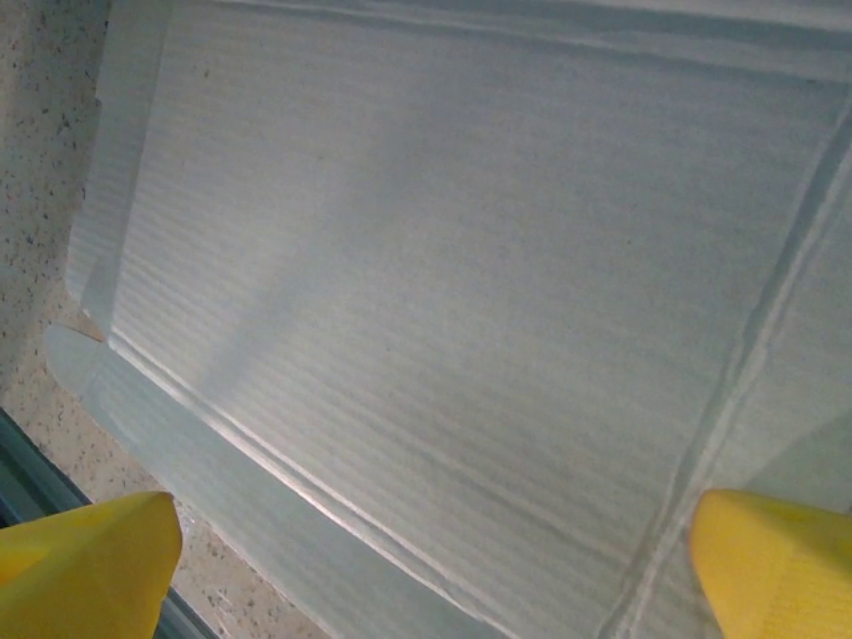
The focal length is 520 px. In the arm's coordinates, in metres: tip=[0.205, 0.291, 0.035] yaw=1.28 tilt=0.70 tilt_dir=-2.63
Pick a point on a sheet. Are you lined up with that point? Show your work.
Sheet: at (439, 266)
Spot straight below the gripper: (497, 481)
Gap right in the image ≈ -0.013 m
Gap up in the image ≈ 0.048 m
Image right, in the arm's axes = (cos(yaw), sin(yaw)) = (cos(1.28), sin(1.28)) = (0.287, 0.958)
Image up, in the arm's axes = (-sin(yaw), cos(yaw)) = (-0.958, 0.287)
Move = gap right × image right + gap up × image up = -0.013 × (0.287, 0.958) + 0.048 × (-0.958, 0.287) = (-0.050, 0.001) m
New position = tip + move = (0.205, 0.291) + (-0.050, 0.001) = (0.155, 0.292) m
Length of the move = √((-0.050)² + 0.001²) = 0.050 m
Lined up (within 0.02 m)? 0.050 ≥ 0.02, so no
